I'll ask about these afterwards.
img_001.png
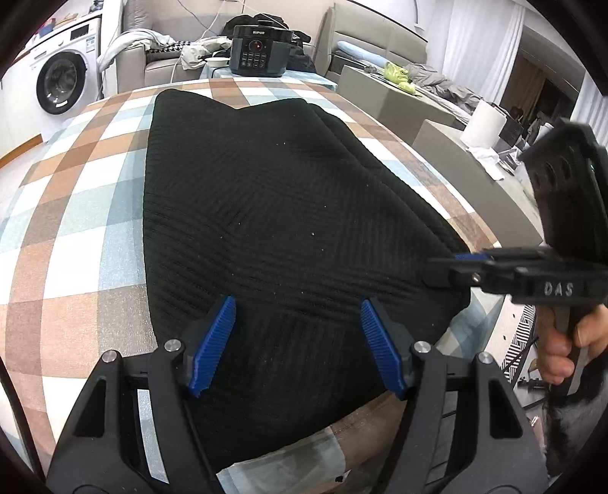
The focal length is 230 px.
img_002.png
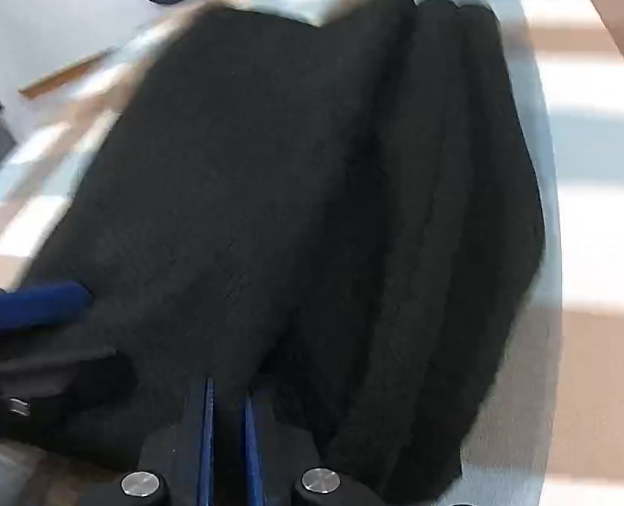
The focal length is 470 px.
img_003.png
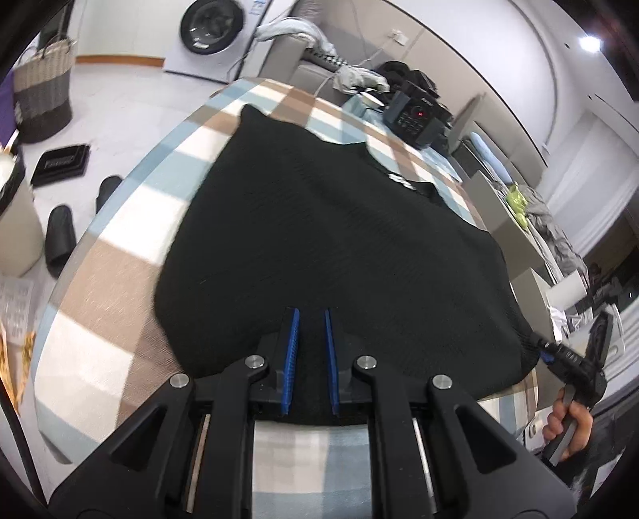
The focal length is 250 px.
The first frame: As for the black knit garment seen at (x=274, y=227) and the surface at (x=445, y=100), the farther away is the surface at (x=445, y=100).
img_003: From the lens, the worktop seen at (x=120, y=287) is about 14.6 centimetres away.
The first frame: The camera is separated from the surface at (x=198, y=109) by 25.7 centimetres.
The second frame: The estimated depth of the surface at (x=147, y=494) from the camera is 7.0 centimetres.
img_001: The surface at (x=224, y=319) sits 10.4 centimetres from the camera.
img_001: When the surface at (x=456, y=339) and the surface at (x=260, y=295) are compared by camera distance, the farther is the surface at (x=456, y=339).
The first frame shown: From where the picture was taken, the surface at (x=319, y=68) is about 217.4 centimetres away.
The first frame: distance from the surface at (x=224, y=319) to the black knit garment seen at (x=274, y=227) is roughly 8.8 centimetres
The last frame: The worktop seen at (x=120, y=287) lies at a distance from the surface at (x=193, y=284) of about 7.1 centimetres.
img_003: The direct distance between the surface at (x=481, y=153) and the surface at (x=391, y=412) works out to 292.5 centimetres.
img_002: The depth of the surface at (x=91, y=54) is 242.6 centimetres.
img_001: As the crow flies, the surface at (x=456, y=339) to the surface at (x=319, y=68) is 289.9 centimetres.
